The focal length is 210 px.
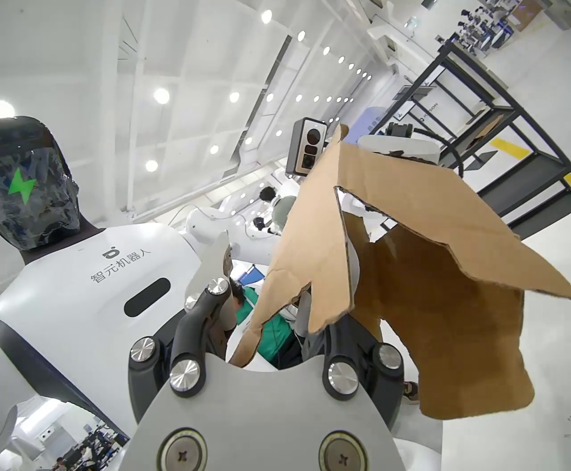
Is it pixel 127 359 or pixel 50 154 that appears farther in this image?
pixel 50 154

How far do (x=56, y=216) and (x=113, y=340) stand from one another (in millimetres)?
262

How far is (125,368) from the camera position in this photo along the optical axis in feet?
0.866

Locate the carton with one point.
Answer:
(401, 213)

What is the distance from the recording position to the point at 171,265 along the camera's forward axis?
1.126 feet

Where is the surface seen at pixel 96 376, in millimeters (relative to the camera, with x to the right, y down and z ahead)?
(-199, 167, 252)

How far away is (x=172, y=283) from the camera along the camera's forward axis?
0.332 metres

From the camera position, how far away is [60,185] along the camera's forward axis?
1.224ft

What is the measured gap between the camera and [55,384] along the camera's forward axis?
251 millimetres

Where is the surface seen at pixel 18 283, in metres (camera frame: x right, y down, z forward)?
(-0.323, 0.063, 0.274)

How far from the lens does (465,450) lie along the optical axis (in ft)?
0.798

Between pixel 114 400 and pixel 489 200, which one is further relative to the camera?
pixel 489 200

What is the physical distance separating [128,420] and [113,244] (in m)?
0.234

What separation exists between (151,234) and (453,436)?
1.826 ft

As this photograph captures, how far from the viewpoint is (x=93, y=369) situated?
251 millimetres

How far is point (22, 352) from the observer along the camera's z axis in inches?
9.41

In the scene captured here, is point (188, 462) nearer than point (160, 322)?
Yes

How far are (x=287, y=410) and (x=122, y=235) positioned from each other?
0.384 m
